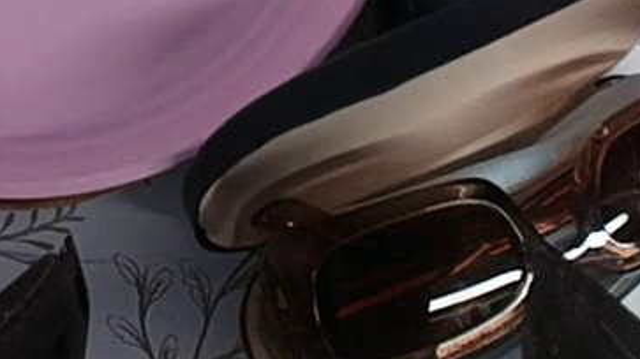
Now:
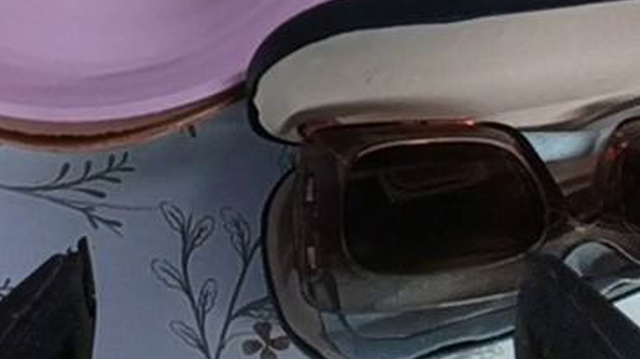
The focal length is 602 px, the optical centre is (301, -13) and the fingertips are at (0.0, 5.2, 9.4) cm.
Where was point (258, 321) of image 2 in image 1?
out of view
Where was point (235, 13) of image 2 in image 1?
[193, 62]
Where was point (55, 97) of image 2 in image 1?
out of view
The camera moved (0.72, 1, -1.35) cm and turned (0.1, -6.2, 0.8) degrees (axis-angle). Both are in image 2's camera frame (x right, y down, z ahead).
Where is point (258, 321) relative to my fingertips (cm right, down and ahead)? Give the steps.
Same point in image 1: out of view, so can't triangulate
Estimated depth: about 14.6 cm
Right of the camera: about -1.2 cm
Down from the camera: about 9.1 cm
Offset = (right, down, depth) - fingertips = (-1.2, 9.1, 14.6) - (0.0, 5.2, 9.4) = (-1.2, 3.9, 5.2) cm
Is that point where the fingertips would close? no
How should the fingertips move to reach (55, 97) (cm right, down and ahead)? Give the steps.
Same point in image 1: out of view, so can't triangulate
Estimated depth: about 13.9 cm
Right of the camera: about -6.1 cm
Down from the camera: about 2.7 cm
Offset = (right, down, depth) - fingertips = (-6.1, 2.7, 13.9) - (0.0, 5.2, 9.4) = (-6.1, -2.5, 4.5) cm
Is that point where the fingertips would close? no
